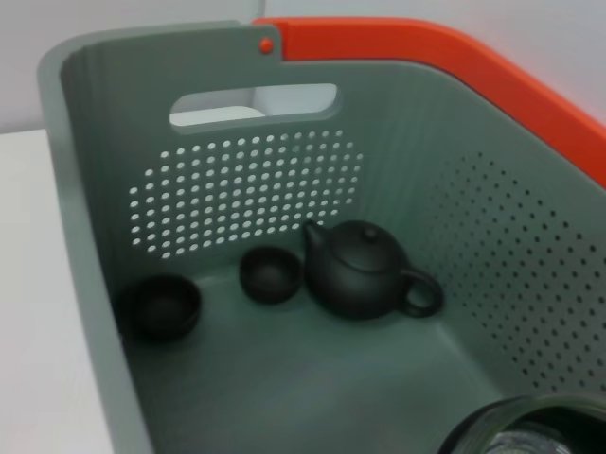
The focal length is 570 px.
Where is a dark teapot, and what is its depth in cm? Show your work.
Pixel: (361, 276)
Edge pixels: (305, 270), (418, 270)
Span in pixels = 418 - 305 = 113 px
Physical span ≈ 8.5 cm
Distance = focal length × physical span / span in pixels = 570 × 8.5 / 113 = 42.9 cm
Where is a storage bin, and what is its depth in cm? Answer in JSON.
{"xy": [440, 146], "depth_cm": 38.8}
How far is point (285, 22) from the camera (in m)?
0.33
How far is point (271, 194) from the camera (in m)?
0.41
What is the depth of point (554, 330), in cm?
34.5
